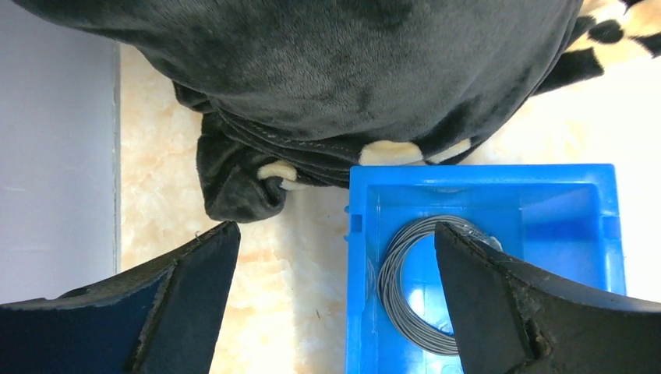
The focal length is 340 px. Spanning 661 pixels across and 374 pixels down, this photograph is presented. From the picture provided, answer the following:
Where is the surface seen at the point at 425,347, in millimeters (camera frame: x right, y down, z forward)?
(77, 137, 286)

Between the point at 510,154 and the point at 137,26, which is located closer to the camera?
the point at 137,26

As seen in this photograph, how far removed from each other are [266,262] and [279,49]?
23.1 centimetres

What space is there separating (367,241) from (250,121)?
14.2 centimetres

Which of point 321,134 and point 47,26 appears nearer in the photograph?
point 321,134

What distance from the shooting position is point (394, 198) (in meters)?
0.271

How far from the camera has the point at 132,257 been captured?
14.04 inches

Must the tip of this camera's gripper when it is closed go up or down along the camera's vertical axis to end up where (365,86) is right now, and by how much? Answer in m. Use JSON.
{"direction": "up", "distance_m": 0.071}

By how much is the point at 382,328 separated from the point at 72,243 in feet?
1.118

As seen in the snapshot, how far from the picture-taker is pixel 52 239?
34.4cm

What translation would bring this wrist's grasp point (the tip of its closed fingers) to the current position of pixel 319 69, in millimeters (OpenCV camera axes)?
(-8, -74, 9)

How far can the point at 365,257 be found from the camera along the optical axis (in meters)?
0.209

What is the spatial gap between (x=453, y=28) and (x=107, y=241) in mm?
407

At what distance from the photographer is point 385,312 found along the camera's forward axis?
0.299m

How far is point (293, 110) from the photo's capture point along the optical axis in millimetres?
201

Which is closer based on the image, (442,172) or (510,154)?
(442,172)

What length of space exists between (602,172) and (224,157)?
11.78 inches

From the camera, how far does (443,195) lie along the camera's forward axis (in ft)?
0.814

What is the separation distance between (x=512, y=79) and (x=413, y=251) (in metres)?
0.161

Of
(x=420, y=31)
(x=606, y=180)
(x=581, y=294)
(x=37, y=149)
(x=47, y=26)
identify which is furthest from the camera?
(x=47, y=26)

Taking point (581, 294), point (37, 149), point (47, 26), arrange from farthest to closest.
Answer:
point (47, 26) > point (37, 149) > point (581, 294)

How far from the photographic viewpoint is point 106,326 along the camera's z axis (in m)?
0.065

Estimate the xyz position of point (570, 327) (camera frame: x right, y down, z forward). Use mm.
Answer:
(44, 26, 62)

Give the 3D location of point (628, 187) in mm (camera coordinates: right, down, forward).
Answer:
(250, 0, 284)

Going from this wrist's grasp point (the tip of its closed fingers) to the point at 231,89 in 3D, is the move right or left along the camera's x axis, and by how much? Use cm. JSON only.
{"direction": "left", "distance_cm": 5.5}

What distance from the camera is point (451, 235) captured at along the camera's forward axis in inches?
5.05

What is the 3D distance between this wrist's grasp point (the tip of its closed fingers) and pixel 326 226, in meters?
0.177
